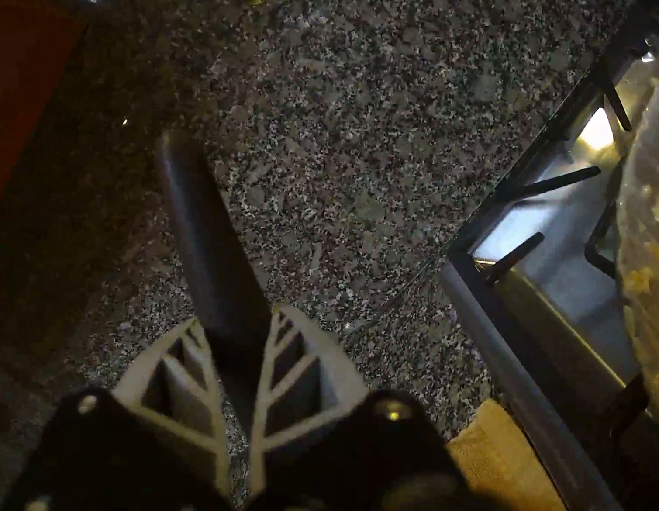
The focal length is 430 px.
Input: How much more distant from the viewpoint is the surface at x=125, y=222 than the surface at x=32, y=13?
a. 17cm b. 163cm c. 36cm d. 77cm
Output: a. 17cm
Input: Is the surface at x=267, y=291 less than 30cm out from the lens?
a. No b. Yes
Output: a. No
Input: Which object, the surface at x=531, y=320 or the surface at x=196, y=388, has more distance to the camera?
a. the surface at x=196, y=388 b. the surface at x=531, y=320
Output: b. the surface at x=531, y=320
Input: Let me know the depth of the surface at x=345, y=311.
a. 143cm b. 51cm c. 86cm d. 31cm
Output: b. 51cm
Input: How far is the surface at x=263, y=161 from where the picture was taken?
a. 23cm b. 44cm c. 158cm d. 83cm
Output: b. 44cm
